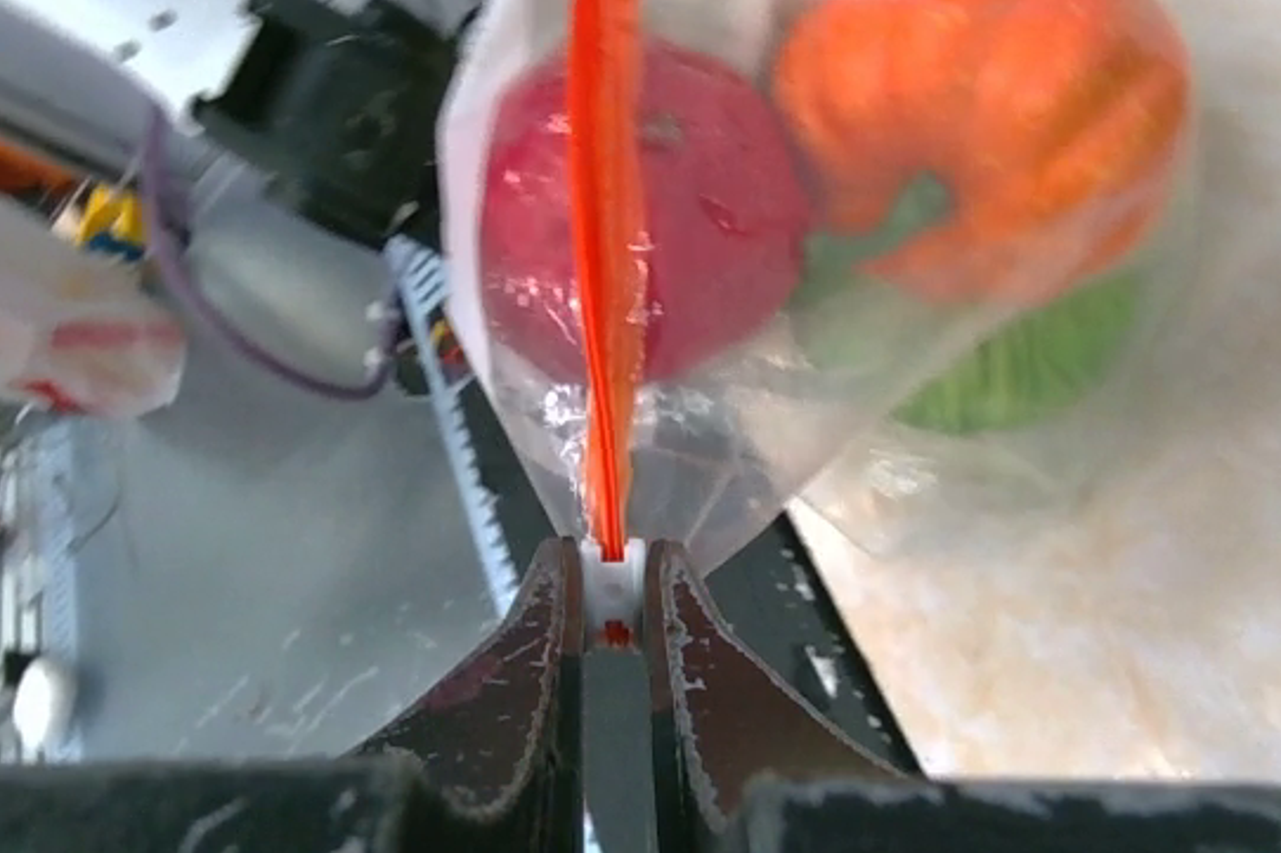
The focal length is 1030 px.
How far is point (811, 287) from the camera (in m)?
0.196
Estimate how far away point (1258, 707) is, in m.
0.257
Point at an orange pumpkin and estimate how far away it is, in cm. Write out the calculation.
Pixel: (982, 62)
Endpoints: (815, 174), (1178, 39)
Size in pixels = √((1178 − 815)² + (174 − 39)²) = 387 px
True size ≈ 7.0 cm
Depth = focal length × true size / size in pixels = 1030 × 7.0 / 387 = 18.6 cm
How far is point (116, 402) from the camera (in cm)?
65.0
